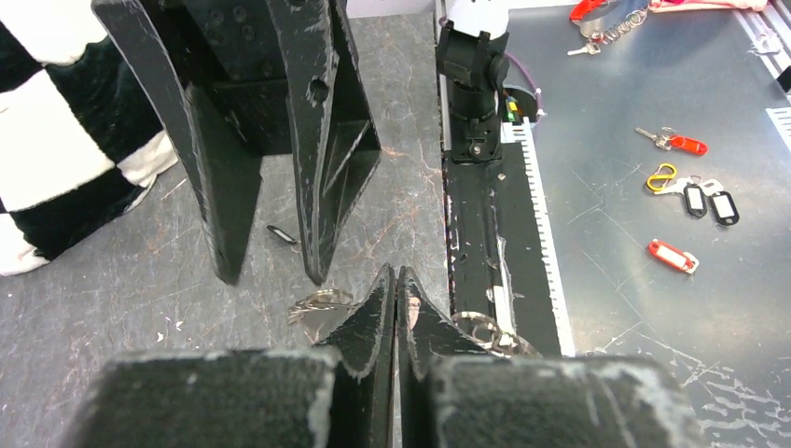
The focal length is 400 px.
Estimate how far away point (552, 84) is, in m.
0.634
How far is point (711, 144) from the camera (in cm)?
55.4
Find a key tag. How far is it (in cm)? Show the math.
Pixel: (726, 214)
Opposite edges: (718, 191), (730, 225)
Size in the image = √((730 − 718)² + (225 − 191)²) = 36 px
Real size ≈ 4.5 cm
Depth = focal length × real size ÷ size in the image = 400 × 4.5 ÷ 36 = 50.0 cm
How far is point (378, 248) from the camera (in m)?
0.517
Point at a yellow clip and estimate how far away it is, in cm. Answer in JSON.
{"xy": [666, 173], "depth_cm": 53.5}
